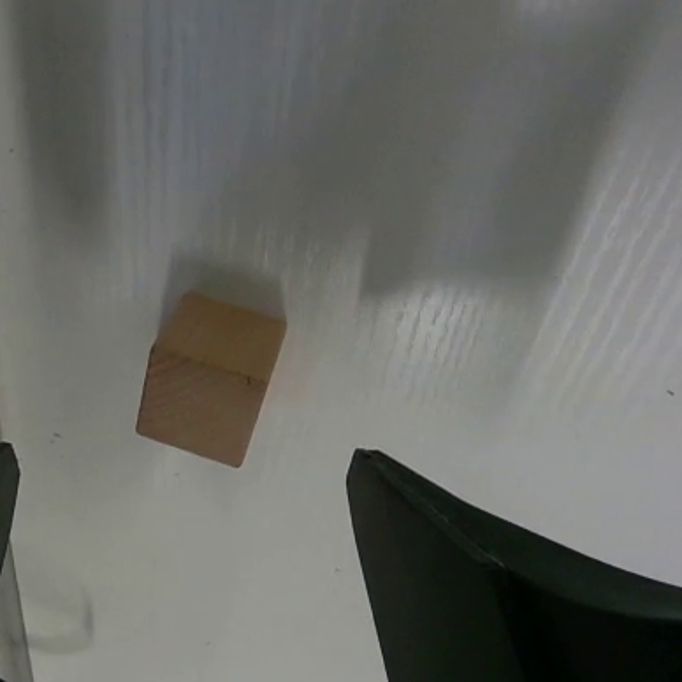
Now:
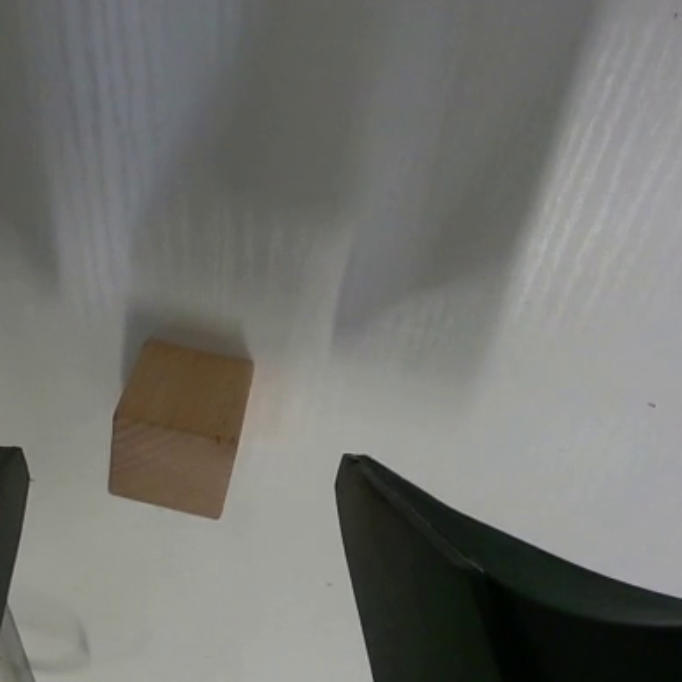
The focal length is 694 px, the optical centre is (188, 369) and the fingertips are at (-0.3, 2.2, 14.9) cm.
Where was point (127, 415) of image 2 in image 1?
[164, 350]
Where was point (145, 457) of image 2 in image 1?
[176, 394]
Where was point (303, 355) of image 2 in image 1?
[332, 324]
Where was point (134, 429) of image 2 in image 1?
[169, 364]
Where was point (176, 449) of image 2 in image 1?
[207, 386]
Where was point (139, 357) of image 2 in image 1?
[178, 307]
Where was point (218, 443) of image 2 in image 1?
[248, 383]
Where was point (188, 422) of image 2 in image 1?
[222, 361]
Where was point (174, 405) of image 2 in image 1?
[210, 345]
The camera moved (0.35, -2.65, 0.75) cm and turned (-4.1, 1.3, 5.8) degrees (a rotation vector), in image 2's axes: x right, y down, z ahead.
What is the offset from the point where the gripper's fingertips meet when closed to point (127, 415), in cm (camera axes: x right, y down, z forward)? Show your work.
Same point in image 1: (164, 350)
Lens distortion: small
Without the rotation = (164, 350) rotated by (4.1, -1.3, -5.8) degrees = (144, 303)
Shift in y = 303 - 415 = -112 px
Pixels from centre = 303 - 369 = -66 px
Depth = (focal length · move down - pixels from centre · move ahead) / shift = (694 · (-2.65) - (-66) · 0.75) / (-112) = (-1839.1 - (-49.5)) / (-112) = -1789.6 / (-112) = 16.0 cm
Right of the camera = (x - centre x) · depth / focal length = (127 - 188) · 16.0 / 694 = -1.4 cm
Down from the camera = (y - centre y) · depth / focal length = (415 - 369) · 16.0 / 694 = 1.1 cm
From the fingertips = (right, down, depth) - fingertips = (-1.4, 1.1, 16.0) - (-0.3, 2.2, 14.9) = (-1.1, -1.1, 1.1) cm
Between the fingers? no
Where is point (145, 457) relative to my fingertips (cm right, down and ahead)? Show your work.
Same point in image 1: (176, 394)
Lens distortion: small
Without the rotation = (176, 394) rotated by (4.1, -1.3, -5.8) degrees = (160, 346)
Shift in y = 346 - 457 = -111 px
Pixels from centre = 346 - 369 = -23 px
Depth = (focal length · move down - pixels from centre · move ahead) / shift = (694 · (-2.65) - (-23) · 0.75) / (-111) = (-1839.1 - (-17.25)) / (-111) = -1821.85 / (-111) = 16.4 cm
Right of the camera = (x - centre x) · depth / focal length = (145 - 188) · 16.4 / 694 = -1.0 cm
Down from the camera = (y - centre y) · depth / focal length = (457 - 369) · 16.4 / 694 = 2.1 cm
From the fingertips = (right, down, depth) - fingertips = (-1.0, 2.1, 16.4) - (-0.3, 2.2, 14.9) = (-0.7, -0.1, 1.5) cm
Between the fingers? maybe
